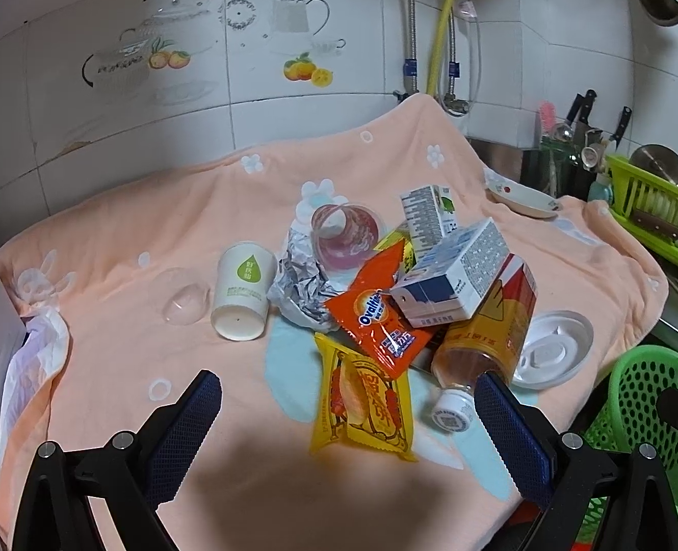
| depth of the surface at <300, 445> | 20.3 centimetres |
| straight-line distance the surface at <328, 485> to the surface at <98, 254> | 43.1 centimetres |
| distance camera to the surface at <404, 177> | 57.7 centimetres |
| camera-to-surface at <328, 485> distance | 17.5 centimetres |
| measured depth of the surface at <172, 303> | 35.2 centimetres |
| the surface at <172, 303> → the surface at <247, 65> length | 38.1 centimetres |
